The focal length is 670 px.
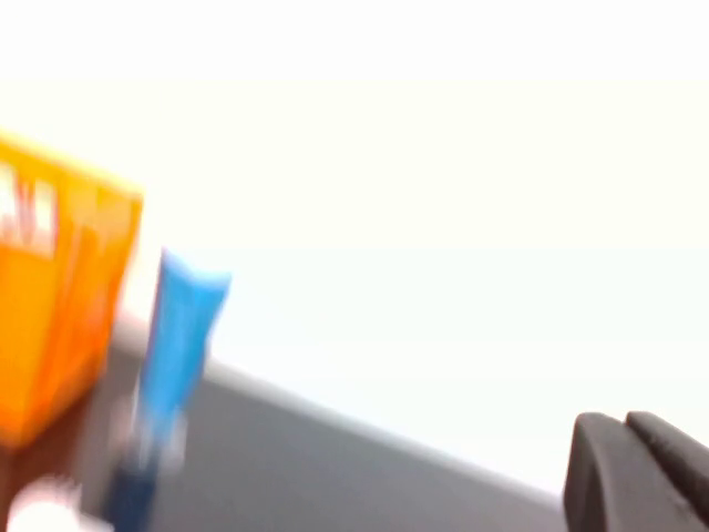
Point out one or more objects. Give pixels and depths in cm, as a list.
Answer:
- holder (55,310): 39.8 cm

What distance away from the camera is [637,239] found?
0.592m

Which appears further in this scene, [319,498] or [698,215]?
[698,215]

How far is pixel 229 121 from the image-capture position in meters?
0.548

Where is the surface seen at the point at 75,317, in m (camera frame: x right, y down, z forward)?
(-0.177, 0.024, 0.434)

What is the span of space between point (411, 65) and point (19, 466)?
39.5 cm

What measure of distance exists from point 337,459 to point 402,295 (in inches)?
6.05

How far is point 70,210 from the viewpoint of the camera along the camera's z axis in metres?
0.458

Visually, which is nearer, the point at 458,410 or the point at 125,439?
the point at 125,439

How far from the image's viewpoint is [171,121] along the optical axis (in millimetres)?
548

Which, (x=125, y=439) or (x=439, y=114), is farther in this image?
(x=439, y=114)

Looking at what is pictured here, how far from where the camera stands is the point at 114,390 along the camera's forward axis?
1.678 feet

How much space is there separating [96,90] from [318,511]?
14.48 inches

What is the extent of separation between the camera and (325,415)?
0.611 metres

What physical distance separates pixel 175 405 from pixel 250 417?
115 mm

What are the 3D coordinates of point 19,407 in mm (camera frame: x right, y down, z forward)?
(-199, 76, 406)

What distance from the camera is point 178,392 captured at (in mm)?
442

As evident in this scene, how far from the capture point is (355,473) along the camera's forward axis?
537 mm
